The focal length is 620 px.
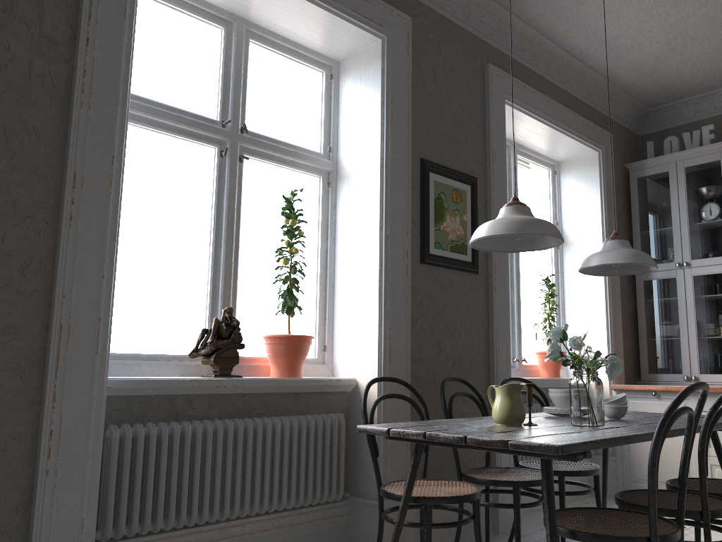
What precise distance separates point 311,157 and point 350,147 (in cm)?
23

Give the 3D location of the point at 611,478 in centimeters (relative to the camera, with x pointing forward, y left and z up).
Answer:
(479, -172, -159)

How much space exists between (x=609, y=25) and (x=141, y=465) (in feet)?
13.0

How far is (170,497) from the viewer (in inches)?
97.9

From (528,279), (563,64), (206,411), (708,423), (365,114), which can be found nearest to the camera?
(708,423)

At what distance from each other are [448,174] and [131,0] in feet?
6.39

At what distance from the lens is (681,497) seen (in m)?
2.11

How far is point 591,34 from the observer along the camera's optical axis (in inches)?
173

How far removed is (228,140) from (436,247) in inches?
50.9

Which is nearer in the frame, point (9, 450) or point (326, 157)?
point (9, 450)

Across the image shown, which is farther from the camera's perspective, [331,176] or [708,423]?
[331,176]

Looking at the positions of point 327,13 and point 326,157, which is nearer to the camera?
point 327,13

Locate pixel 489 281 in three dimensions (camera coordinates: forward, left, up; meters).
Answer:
(3.94, -0.64, -0.06)

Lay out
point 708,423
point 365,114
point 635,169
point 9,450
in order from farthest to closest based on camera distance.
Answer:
point 635,169 > point 365,114 > point 708,423 > point 9,450

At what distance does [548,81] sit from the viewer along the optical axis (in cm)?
475

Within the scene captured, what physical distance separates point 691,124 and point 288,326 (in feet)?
14.0

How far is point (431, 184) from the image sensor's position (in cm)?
364

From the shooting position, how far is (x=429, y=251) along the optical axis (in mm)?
3558

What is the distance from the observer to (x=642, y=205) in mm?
5354

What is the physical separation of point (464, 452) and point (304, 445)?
1073 mm

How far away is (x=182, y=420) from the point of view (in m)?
2.66

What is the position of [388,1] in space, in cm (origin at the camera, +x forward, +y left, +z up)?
(356, 0, 153)

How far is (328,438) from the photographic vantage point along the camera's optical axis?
10.0 feet
